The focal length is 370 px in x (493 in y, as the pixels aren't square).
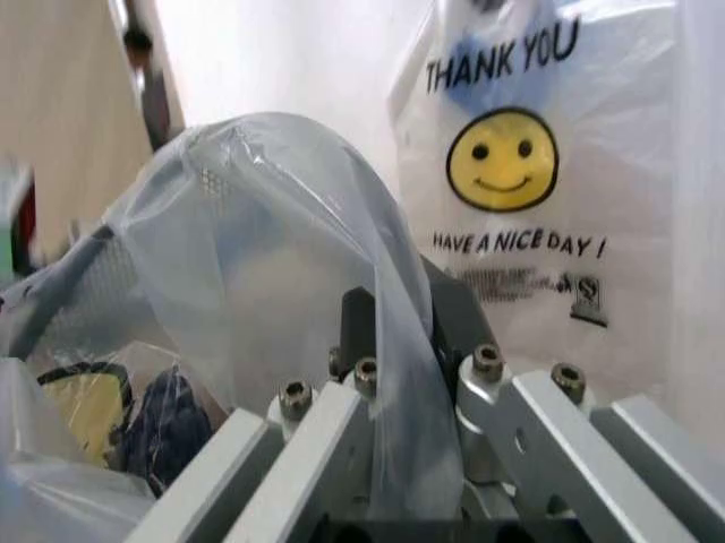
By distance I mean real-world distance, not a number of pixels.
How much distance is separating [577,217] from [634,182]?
53mm

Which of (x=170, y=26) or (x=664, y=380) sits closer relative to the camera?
(x=664, y=380)

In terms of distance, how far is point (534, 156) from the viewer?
37.5cm

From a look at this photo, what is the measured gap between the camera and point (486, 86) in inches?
15.82

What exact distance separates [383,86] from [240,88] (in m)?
0.356

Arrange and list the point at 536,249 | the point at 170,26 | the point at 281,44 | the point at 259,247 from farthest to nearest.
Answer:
the point at 170,26
the point at 281,44
the point at 536,249
the point at 259,247

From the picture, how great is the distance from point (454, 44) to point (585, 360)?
0.979 feet

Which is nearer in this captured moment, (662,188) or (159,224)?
(159,224)

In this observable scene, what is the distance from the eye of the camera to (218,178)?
0.154 meters

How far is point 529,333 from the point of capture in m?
0.441

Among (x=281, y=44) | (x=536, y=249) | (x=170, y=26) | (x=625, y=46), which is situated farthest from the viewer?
(x=170, y=26)

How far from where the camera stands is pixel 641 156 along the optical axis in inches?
12.25

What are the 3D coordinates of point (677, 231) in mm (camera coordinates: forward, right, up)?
(314, 275, 27)

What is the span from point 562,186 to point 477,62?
0.135m

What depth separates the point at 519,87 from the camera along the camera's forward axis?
0.373 meters

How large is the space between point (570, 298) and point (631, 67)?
17.7 cm

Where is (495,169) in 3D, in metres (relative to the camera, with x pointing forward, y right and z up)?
(0.414, 0.154, 0.089)

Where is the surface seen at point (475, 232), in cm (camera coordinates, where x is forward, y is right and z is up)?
(44.5, 14.0, 3.7)

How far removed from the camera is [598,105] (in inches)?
12.52

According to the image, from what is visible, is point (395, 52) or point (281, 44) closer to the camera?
point (395, 52)

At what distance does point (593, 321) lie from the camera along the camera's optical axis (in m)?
0.385

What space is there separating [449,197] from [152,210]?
14.17 inches

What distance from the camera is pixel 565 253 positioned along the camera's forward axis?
15.05 inches
